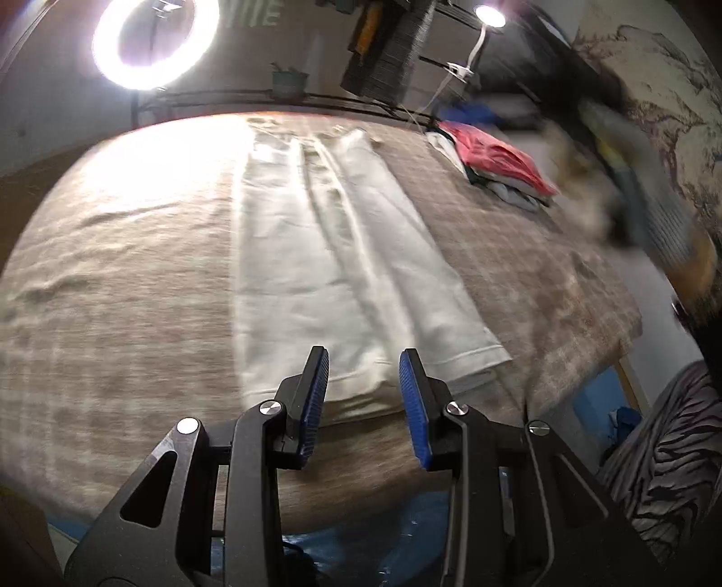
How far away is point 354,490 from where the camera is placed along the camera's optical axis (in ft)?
0.430

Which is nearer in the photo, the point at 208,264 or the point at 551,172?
the point at 551,172

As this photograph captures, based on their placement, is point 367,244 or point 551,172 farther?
point 367,244

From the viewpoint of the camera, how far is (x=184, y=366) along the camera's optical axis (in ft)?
0.507

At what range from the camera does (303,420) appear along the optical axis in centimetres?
7.5

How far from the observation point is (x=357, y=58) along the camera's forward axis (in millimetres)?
883

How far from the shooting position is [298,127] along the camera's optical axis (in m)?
0.464

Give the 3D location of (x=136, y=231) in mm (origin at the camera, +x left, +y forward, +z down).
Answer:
(236, 217, -56)

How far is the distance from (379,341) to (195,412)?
0.134m

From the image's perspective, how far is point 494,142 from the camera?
494 mm

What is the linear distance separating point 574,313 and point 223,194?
467 mm

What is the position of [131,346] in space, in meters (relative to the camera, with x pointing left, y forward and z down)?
(0.165, 0.145, 0.044)

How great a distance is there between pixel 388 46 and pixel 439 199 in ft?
2.566

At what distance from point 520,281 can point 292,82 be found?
1.059 metres

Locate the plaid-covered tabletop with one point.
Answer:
[113, 294]

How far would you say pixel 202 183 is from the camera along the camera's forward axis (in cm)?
28.9

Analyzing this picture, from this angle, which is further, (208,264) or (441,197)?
(441,197)

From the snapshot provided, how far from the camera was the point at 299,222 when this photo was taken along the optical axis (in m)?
0.258
